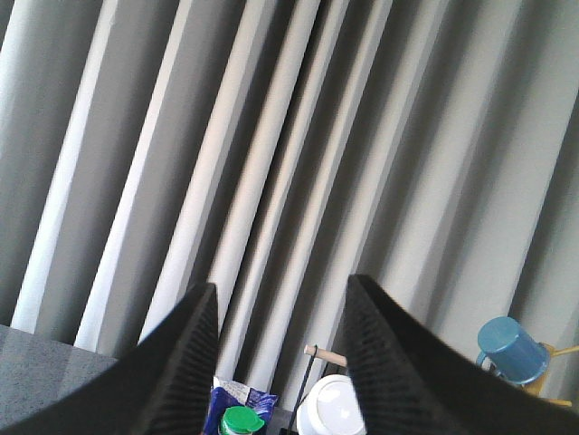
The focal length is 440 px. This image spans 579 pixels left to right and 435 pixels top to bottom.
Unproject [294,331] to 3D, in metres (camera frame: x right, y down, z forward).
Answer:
(0.009, 0.257, 0.857)

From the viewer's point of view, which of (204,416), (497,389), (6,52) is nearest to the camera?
(497,389)

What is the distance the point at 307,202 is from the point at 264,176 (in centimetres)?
9.2

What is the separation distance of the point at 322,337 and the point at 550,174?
0.506 meters

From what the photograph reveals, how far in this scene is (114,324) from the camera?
2.680 ft

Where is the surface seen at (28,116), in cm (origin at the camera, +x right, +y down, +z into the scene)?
(-46.7, -14.4, 79.8)

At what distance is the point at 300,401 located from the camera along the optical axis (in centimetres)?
67.6

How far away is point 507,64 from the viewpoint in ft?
2.701

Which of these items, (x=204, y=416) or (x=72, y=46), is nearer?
(x=204, y=416)

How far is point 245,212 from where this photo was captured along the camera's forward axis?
811mm

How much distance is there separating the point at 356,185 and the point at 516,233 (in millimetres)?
305

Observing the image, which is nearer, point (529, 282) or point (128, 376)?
point (128, 376)

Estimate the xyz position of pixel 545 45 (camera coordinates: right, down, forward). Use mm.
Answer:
(466, -277, 817)

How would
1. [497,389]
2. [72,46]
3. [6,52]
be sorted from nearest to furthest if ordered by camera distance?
[497,389], [6,52], [72,46]

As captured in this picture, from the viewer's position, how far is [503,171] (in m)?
0.835

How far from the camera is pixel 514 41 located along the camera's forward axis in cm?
81.1

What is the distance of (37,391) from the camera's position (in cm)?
64.9

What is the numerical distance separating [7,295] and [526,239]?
38.42 inches

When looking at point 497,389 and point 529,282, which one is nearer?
point 497,389

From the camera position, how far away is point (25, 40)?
2.515 ft

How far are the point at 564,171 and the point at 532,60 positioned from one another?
0.714ft

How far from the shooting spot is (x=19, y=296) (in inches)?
31.98

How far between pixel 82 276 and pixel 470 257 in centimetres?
73.6
